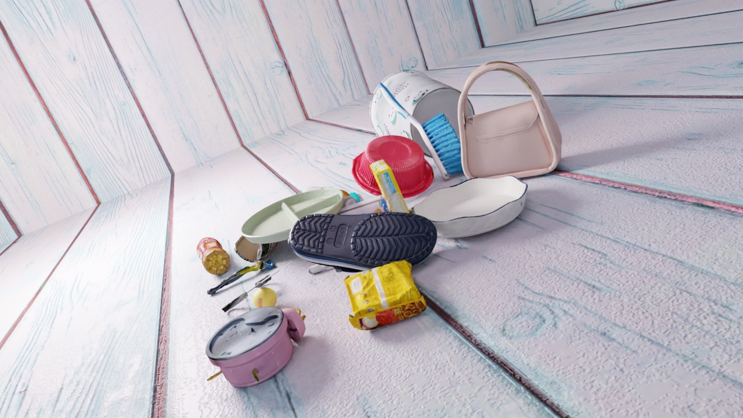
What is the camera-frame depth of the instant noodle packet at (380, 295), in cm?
78.0
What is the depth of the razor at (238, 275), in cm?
108.1
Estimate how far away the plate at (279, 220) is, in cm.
112.5
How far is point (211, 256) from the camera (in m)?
1.191
